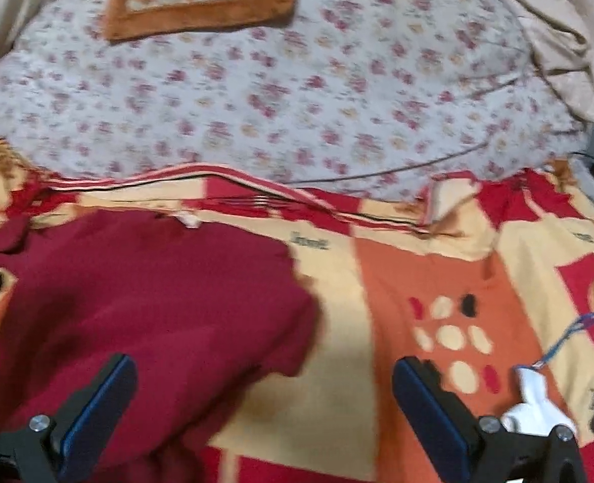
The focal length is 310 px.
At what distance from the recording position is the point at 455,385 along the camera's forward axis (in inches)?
10.00

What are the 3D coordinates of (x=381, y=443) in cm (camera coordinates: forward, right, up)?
(22.6, 8.0, -17.5)

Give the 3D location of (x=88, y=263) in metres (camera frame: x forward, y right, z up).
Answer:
(0.338, -0.271, -0.024)

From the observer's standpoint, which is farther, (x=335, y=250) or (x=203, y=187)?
(x=203, y=187)

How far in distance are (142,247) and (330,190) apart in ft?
1.038

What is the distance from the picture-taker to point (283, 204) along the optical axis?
19.98 inches

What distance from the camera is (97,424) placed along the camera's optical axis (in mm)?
64

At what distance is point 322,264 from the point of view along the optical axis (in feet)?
1.306

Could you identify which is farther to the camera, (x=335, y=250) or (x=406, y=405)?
(x=335, y=250)

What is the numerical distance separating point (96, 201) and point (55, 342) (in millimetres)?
339

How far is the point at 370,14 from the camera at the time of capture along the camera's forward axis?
1.445 feet

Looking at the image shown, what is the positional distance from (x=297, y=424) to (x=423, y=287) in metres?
0.240

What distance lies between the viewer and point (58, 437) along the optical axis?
4.8 centimetres

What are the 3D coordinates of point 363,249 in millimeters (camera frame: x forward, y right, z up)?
(437, 95, -10)

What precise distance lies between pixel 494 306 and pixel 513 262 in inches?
3.00

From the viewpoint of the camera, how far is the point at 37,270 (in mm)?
314

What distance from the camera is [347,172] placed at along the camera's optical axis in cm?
51.4

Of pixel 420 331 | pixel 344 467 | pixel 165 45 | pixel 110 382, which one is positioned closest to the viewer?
pixel 110 382

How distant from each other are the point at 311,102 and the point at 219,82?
6.58 inches

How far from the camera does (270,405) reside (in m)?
0.246

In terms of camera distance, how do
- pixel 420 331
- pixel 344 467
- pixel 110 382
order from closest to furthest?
pixel 110 382 → pixel 344 467 → pixel 420 331

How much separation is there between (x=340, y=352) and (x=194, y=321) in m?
0.146
